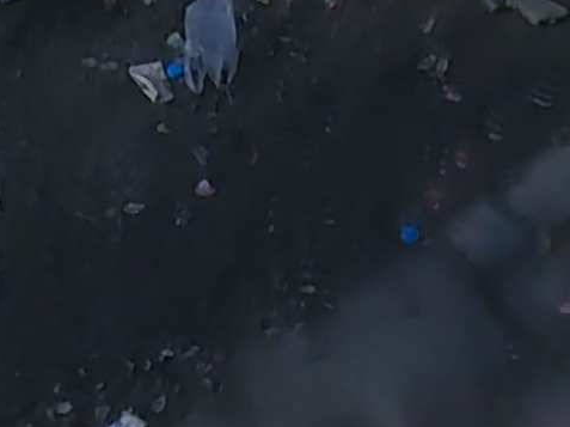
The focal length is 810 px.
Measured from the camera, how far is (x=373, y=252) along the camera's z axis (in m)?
1.410

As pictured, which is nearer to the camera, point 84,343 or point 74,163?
point 84,343

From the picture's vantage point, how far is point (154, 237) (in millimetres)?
1411

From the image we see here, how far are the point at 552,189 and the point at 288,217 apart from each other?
0.486 metres

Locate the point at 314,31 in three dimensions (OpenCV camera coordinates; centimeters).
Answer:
(6.1, -37.5, 168.4)

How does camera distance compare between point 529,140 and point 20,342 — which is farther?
point 529,140

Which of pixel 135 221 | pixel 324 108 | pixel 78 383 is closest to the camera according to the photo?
pixel 78 383

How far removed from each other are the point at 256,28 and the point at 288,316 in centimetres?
66.3

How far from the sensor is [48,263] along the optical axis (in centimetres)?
140.0

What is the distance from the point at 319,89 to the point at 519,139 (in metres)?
0.393

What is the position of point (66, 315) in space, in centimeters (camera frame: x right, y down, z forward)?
(-36.7, 17.1, 134.3)

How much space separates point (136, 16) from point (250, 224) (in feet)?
1.867

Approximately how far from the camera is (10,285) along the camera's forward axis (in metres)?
1.381

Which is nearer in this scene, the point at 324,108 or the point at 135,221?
the point at 135,221

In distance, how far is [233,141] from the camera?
153.7 centimetres

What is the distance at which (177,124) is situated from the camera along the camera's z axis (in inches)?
61.18

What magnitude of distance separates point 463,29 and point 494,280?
597mm

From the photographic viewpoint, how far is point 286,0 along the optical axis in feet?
5.695

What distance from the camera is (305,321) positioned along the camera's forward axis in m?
1.336

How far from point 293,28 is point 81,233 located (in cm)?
62.3

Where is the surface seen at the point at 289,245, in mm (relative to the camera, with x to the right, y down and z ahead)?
(8, 57, 1417)

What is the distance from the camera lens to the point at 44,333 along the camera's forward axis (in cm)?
132.6

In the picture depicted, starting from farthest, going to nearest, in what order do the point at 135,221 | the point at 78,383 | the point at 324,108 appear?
1. the point at 324,108
2. the point at 135,221
3. the point at 78,383
